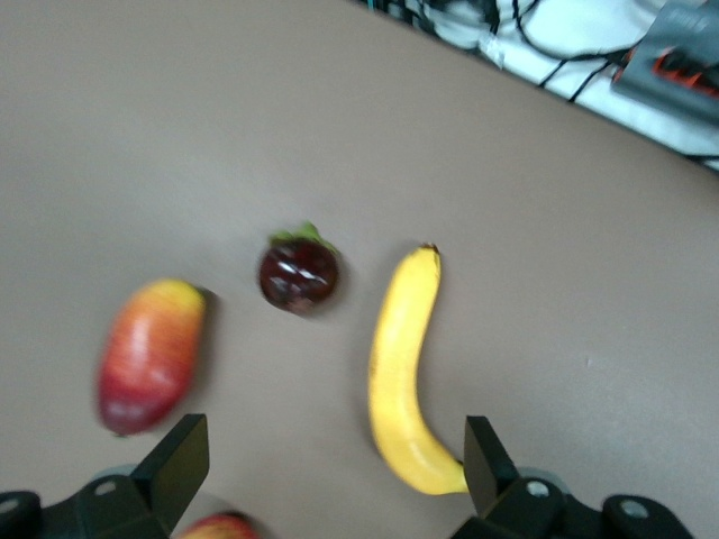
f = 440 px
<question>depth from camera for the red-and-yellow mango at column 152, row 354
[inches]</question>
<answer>12 inches</answer>
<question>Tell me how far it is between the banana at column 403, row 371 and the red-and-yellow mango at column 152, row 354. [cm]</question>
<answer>18 centimetres</answer>
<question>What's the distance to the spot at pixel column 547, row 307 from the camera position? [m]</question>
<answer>0.34 metres</answer>
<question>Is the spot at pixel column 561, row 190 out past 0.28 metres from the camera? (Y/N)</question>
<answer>Y</answer>
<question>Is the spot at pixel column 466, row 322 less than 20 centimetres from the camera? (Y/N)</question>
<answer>N</answer>
